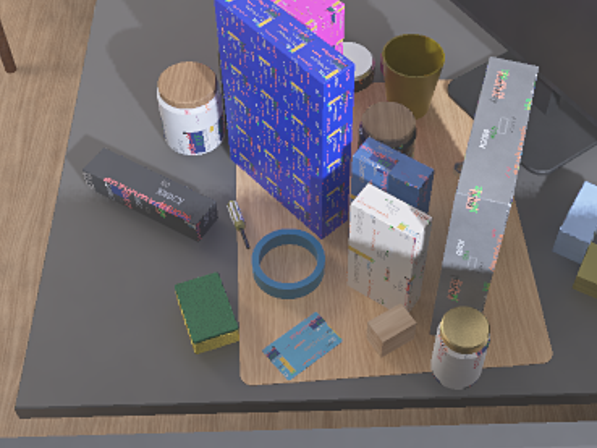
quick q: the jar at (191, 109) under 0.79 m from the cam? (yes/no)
no
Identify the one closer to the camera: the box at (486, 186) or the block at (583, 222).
box
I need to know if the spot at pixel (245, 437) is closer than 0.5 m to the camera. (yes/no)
no
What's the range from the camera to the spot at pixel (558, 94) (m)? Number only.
1.33
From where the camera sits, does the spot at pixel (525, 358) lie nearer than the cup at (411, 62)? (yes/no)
yes
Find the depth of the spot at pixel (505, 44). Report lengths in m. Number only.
1.39
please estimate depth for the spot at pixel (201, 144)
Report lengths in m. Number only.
1.36
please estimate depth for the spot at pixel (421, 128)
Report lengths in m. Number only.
1.40
